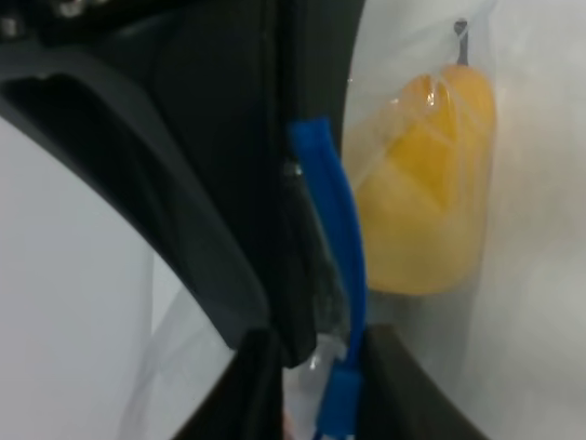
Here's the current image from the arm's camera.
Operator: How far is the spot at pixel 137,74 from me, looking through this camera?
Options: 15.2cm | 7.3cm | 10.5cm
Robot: 7.3cm
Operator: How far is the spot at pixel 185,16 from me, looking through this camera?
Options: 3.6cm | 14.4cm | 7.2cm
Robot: 7.2cm
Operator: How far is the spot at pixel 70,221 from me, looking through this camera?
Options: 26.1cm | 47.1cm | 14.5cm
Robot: 47.1cm
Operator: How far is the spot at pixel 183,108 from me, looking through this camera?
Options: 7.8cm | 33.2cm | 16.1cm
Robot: 7.8cm
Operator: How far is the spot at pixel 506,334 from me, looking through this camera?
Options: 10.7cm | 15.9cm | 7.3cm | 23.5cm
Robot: 23.5cm
